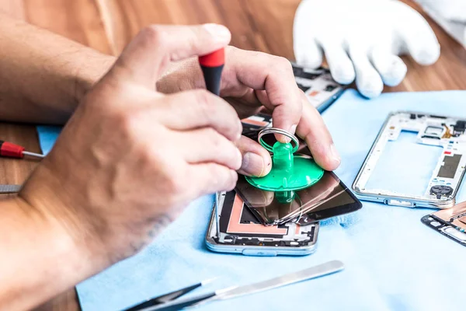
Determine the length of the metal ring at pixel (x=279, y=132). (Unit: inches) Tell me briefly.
It measures roughly 1.1 in.
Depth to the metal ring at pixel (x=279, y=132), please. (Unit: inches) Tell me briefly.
The camera is 23.2 in from the metal ring at pixel (x=279, y=132).
